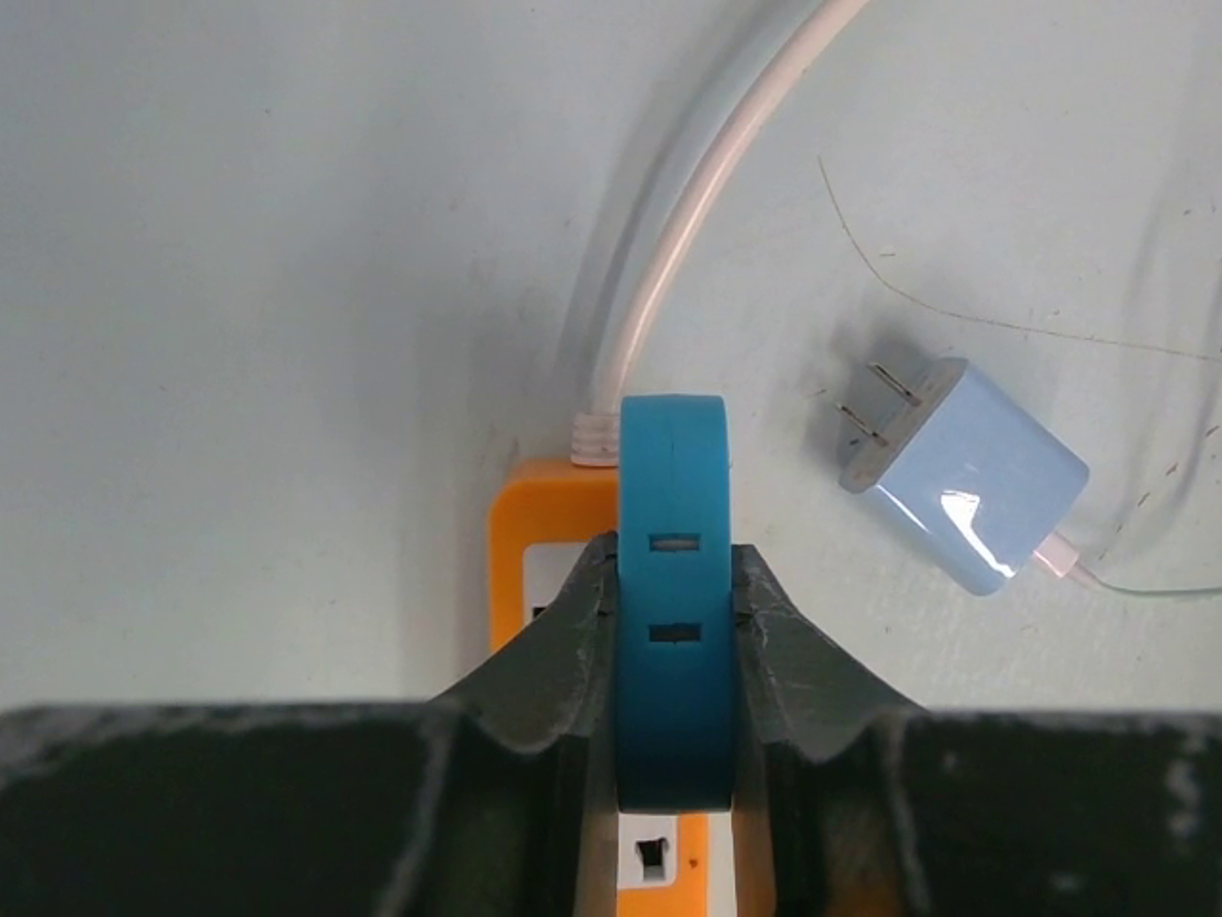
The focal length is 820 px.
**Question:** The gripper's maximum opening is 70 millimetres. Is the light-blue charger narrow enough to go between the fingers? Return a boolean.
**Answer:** True

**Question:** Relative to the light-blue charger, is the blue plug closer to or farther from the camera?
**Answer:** Closer.

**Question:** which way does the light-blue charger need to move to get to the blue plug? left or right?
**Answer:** Left.

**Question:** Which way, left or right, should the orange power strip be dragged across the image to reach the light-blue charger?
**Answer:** Right.

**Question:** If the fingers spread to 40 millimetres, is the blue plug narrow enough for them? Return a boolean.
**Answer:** True

